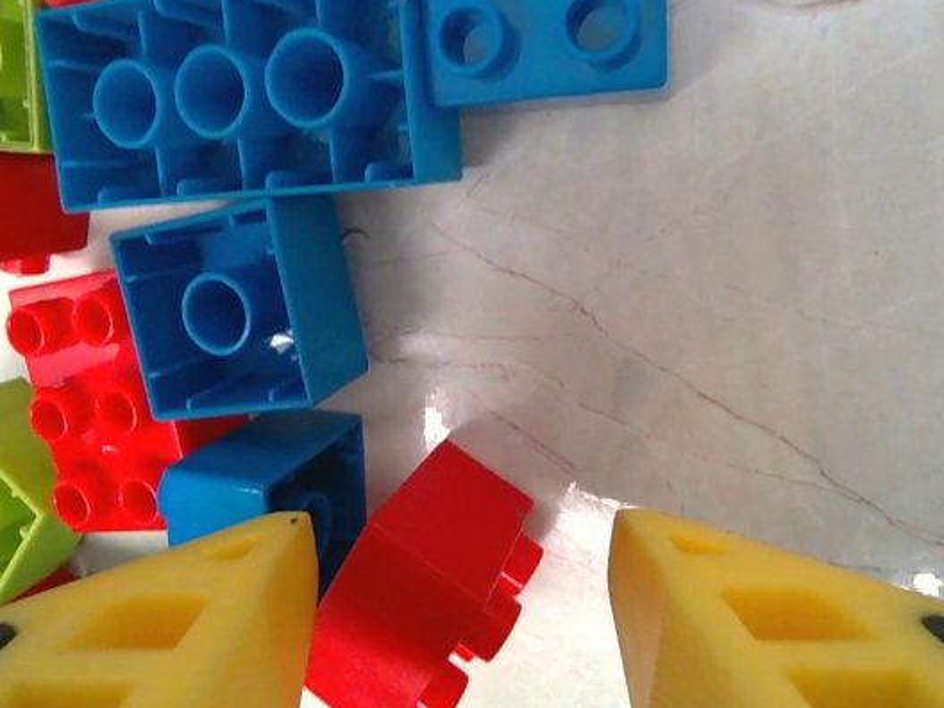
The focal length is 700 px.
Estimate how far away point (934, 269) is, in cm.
9.5
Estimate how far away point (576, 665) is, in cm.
12.2
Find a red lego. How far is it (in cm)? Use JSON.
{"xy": [428, 585], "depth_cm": 9.4}
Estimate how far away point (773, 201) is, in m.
0.10
